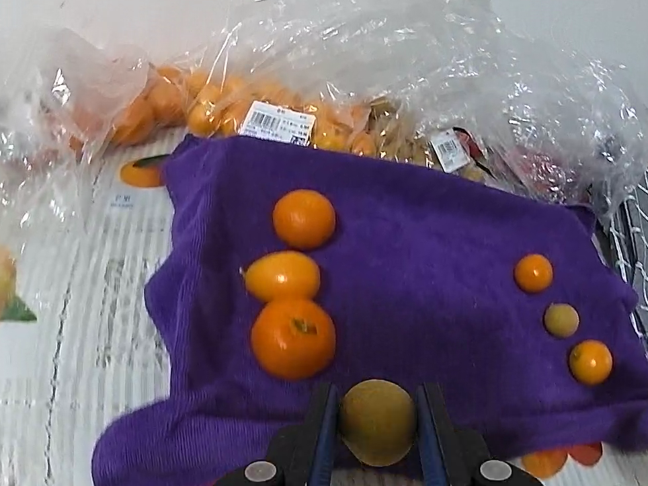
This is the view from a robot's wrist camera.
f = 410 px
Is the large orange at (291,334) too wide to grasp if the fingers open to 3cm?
yes

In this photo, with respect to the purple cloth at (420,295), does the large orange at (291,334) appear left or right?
left

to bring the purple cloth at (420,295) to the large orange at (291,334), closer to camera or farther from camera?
closer

